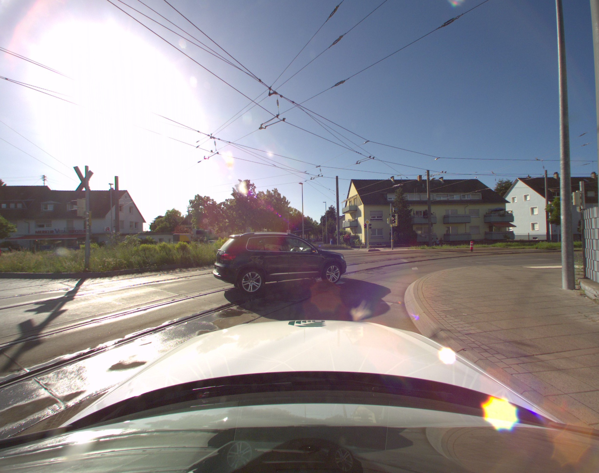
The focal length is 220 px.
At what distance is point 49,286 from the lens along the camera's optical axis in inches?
292

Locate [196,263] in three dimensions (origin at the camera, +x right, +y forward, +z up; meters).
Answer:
(-5.79, 12.06, -1.50)

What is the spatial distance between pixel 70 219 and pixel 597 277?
170 feet

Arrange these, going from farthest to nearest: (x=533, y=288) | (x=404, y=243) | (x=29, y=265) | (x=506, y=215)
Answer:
(x=506, y=215)
(x=404, y=243)
(x=29, y=265)
(x=533, y=288)

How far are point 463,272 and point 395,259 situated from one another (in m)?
5.70

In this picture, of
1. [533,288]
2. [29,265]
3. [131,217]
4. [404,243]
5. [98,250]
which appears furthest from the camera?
[131,217]

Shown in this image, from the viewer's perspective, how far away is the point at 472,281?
6111mm

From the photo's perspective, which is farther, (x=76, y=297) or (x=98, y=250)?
(x=98, y=250)

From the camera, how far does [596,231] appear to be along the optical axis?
3.17 metres

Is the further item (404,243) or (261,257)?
(404,243)

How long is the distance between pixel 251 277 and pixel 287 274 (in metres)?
1.04

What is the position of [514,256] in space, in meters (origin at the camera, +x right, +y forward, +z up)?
(12.99, 13.79, -1.27)

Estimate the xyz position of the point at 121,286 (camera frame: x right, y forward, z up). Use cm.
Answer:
(-584, 717, -161)

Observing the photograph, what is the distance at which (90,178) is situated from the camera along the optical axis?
32.9ft

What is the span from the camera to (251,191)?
4562cm

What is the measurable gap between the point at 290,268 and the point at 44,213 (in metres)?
49.3

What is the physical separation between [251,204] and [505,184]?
6800 cm

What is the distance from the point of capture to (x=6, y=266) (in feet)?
30.8

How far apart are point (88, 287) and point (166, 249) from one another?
512cm

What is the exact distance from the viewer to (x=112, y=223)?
121 feet

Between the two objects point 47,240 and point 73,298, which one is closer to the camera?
point 73,298

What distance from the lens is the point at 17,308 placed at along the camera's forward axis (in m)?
5.04

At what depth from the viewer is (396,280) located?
749 cm
